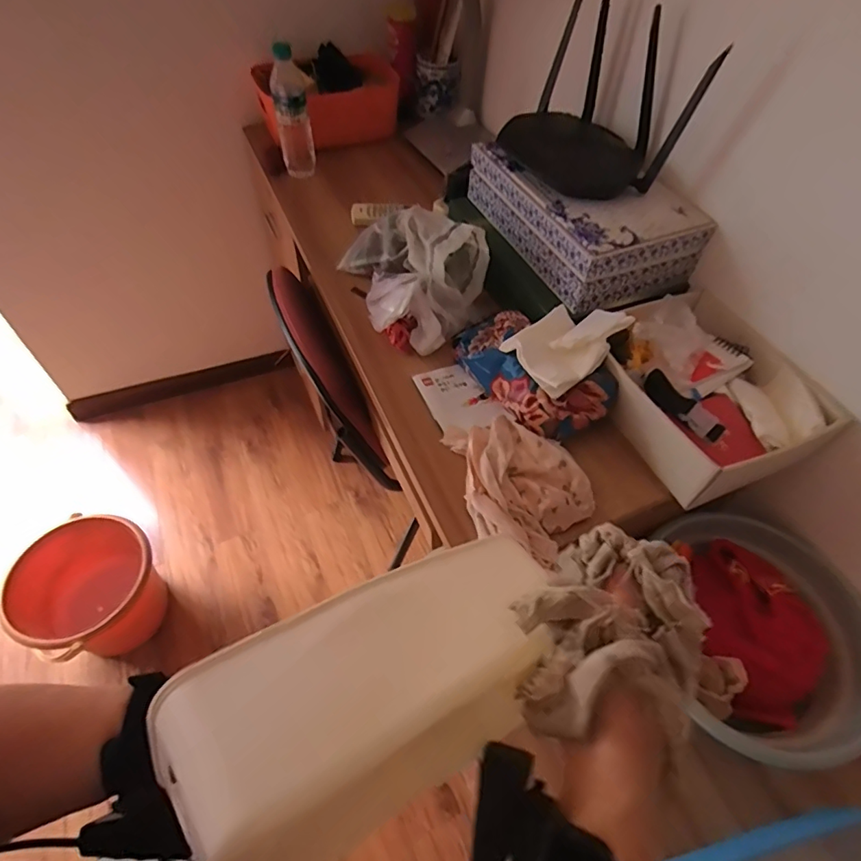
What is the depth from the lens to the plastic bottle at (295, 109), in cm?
101.1
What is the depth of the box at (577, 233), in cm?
79.8
